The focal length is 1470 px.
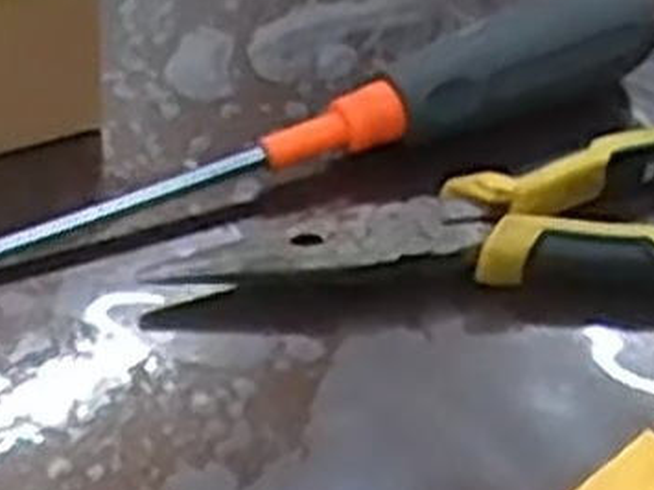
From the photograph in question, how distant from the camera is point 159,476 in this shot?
35.3 centimetres

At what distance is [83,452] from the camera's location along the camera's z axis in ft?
1.17

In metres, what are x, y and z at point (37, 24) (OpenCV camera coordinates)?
(-0.081, -0.062, 0.406)

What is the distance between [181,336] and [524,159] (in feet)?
0.43

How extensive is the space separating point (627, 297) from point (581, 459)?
0.184 feet

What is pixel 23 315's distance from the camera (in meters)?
0.39

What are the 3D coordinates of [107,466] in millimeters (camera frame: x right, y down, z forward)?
(-53, 53, 354)

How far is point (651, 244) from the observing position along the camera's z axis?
1.312 feet

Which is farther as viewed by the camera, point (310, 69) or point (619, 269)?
point (310, 69)

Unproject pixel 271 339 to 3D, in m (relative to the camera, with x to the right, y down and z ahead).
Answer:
(-0.015, 0.025, 0.388)

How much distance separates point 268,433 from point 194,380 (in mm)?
25

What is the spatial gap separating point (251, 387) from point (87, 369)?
0.04 m

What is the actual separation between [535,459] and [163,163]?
0.14 m

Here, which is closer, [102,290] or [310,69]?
[102,290]

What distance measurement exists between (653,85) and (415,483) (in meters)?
0.19

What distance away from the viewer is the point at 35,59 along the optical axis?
1.356ft

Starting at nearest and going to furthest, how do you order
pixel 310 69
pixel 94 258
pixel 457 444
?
pixel 457 444
pixel 94 258
pixel 310 69

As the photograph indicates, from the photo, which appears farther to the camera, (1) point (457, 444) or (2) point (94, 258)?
(2) point (94, 258)

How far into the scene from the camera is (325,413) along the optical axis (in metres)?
0.37

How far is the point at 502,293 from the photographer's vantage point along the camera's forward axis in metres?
0.40

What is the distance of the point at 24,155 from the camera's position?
430 millimetres

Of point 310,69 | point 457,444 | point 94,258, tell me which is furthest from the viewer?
point 310,69

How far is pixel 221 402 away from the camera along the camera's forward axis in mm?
371
